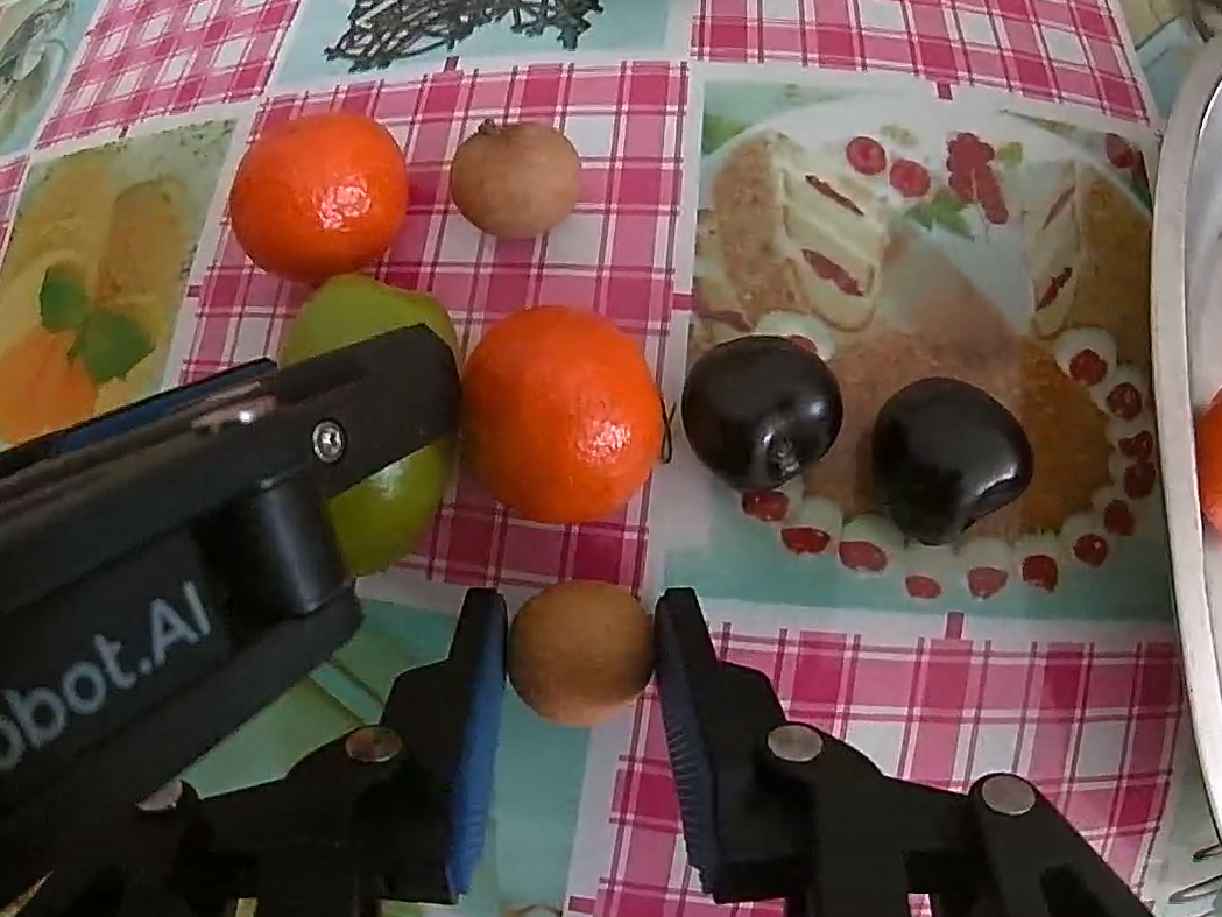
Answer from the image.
If the picture were flipped upside down, would the small brown fruit at (578, 654) be above the orange at (559, 401)? Yes.
A curtain is lowered over the photo from its top edge. Which of the orange at (559, 401) or the small brown fruit at (578, 654) gets covered first? The orange.
